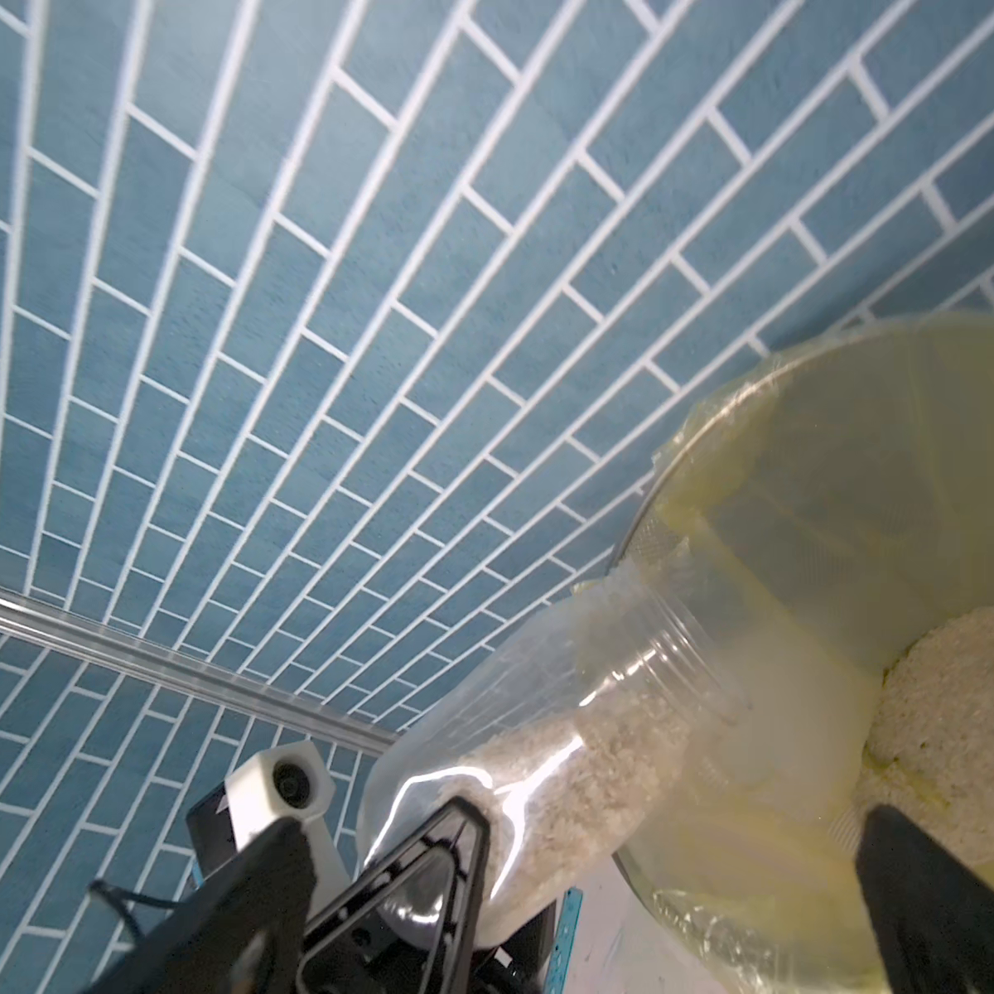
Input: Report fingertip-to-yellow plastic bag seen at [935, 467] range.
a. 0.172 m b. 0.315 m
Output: b
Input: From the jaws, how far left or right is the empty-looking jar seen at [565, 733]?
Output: Left by 0.003 m
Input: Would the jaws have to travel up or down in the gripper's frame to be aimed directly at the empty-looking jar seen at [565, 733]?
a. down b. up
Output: a
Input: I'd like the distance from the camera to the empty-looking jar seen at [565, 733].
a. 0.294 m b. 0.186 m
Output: b
